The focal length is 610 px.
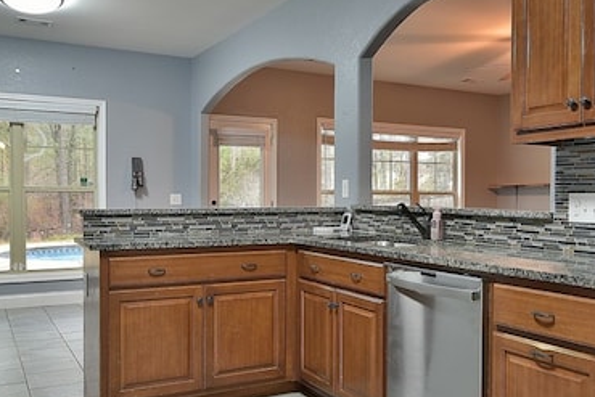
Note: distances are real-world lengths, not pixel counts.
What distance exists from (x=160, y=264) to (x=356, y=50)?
73.4 inches

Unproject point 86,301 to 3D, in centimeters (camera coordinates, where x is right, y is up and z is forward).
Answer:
(-113, -56, 336)

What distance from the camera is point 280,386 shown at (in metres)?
3.36

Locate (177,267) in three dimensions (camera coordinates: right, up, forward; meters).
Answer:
(-0.59, -0.34, 3.06)

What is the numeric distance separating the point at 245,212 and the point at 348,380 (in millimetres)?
1270

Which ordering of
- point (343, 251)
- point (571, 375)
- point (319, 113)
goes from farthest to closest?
point (319, 113) > point (343, 251) > point (571, 375)

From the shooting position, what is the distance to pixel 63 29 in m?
5.85

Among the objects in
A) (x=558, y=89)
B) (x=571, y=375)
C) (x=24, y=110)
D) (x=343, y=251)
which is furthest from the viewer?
(x=24, y=110)

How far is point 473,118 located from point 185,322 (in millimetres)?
6475

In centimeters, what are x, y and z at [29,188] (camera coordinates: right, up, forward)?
(-266, 9, 630)

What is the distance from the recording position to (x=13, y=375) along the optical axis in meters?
3.83

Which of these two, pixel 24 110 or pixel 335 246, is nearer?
pixel 335 246

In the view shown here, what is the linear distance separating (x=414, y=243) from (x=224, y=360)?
45.5 inches

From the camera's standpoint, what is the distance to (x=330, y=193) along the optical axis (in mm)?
7569

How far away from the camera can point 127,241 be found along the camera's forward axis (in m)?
3.09

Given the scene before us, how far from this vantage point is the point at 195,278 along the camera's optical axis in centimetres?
309

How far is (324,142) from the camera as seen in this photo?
7.56 m

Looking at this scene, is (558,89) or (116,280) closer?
(558,89)

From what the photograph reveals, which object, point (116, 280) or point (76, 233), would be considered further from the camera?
point (76, 233)

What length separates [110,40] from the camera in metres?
6.25

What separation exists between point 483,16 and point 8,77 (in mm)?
4489

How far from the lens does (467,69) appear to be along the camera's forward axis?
7.04m

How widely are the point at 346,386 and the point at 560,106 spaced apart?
1.59 m
